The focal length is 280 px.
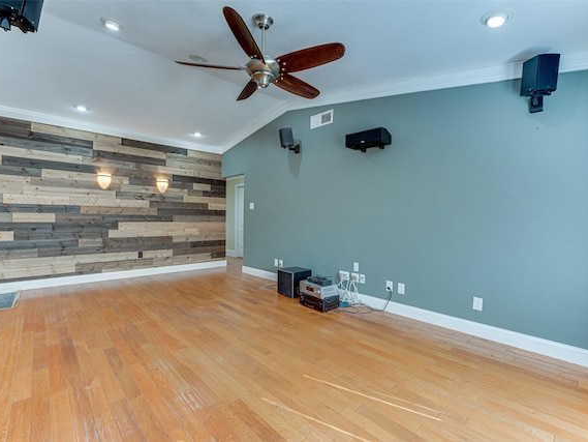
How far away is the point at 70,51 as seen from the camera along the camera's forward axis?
297 centimetres

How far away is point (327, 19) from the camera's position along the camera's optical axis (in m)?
2.32

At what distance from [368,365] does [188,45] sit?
3423 mm

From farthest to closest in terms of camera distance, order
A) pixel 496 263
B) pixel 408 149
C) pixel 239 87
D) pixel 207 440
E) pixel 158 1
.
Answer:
pixel 239 87 > pixel 408 149 > pixel 496 263 > pixel 158 1 > pixel 207 440

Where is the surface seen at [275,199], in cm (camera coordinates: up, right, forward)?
(39, -33, 508)

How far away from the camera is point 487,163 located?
2784mm

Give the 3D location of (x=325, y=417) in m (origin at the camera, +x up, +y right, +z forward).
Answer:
(-1.20, 0.19, 1.71)

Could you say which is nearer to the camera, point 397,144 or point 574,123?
point 574,123

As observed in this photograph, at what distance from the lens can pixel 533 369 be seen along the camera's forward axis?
2255mm

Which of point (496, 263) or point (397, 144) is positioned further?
point (397, 144)

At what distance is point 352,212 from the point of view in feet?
12.6

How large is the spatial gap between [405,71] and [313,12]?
136 centimetres

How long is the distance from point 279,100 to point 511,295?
13.2ft

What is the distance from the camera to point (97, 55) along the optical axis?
3058 mm

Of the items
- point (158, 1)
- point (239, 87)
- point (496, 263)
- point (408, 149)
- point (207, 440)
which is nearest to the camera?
point (207, 440)

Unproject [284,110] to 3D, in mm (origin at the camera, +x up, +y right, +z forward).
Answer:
(1875, -151, 4775)

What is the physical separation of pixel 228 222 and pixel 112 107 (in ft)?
14.1

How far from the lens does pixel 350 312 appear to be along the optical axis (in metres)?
3.53

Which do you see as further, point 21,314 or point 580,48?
point 21,314

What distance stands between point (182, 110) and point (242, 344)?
362cm

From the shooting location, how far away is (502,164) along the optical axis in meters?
2.70

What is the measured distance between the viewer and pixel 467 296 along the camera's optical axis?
114 inches

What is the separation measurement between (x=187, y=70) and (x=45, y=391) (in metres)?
3.35
